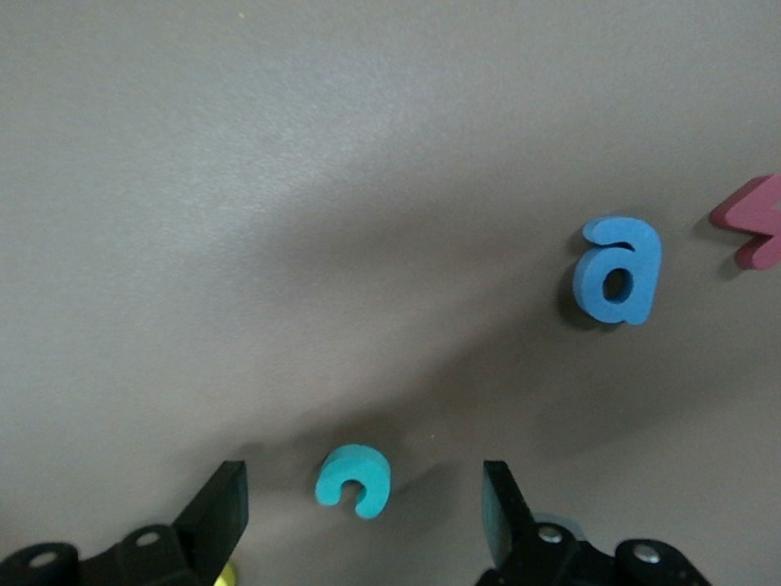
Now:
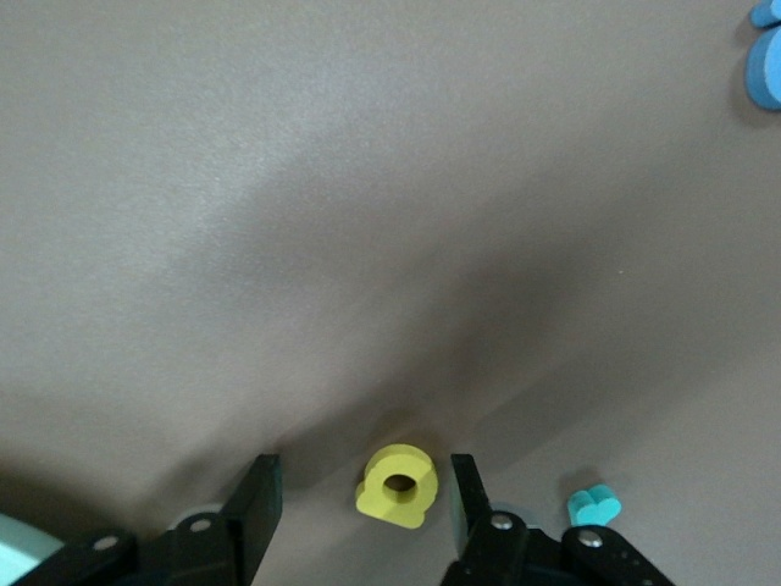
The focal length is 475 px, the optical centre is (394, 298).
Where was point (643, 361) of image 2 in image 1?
[444, 520]
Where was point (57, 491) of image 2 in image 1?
out of view
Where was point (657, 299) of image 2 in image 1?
[463, 468]
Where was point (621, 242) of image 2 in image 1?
[433, 412]
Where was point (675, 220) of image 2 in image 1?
[489, 400]
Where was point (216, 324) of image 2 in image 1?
[43, 420]
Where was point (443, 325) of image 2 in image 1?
[254, 456]
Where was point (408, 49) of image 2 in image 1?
[246, 210]
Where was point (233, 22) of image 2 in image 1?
[86, 163]
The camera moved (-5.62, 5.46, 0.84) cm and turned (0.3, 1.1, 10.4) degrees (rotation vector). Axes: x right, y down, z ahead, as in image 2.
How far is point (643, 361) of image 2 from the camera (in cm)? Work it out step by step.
Match in image 1: (444, 520)
Lens distortion: small
Corrected for the turn = (444, 520) rotated by (-0.3, -1.1, -10.4) degrees = (474, 511)
Shift in x = 474 − 643 = -169 px
Pixels from centre = 474 − 394 = 80 px
Depth = (focal length × move right − pixels from centre × move ahead) ÷ shift = (475 × (-5.62) − 80 × 0.84) ÷ (-169) = (-2669.5 − 67.2) ÷ (-169) = -2736.7 ÷ (-169) = 16.2 cm
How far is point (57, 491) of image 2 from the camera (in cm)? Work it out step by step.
Match in image 1: out of view, so can't triangulate
Depth by eye ≈ 15.0 cm
